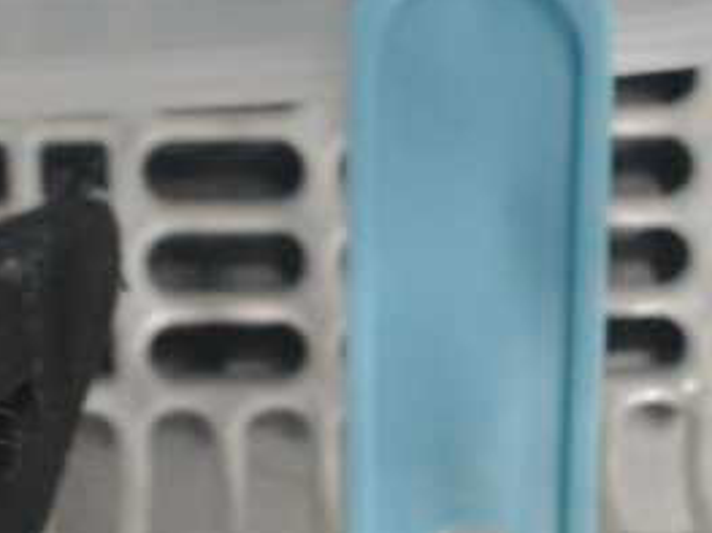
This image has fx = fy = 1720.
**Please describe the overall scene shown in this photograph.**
The photograph is a blurry close-up of a long, light blue object with a recessed face, standing upright in the view. Behind it is a pale grey surface with rows of rounded, dark slots and several vertical grooves below them. A black shape enters the view from the left edge.

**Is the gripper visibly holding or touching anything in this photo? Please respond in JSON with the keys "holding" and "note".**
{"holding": null, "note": "A dark part that may belong to the gripper is visible at the left edge, but nothing can be seen held in it."}

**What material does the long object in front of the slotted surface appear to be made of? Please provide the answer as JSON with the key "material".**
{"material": "plastic, or a similar smooth material"}

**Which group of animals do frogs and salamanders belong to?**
Frogs and salamanders are amphibians.

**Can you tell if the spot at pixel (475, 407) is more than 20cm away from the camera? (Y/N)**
N.

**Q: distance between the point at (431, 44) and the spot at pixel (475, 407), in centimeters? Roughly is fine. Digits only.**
4

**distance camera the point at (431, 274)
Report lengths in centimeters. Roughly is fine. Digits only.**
16

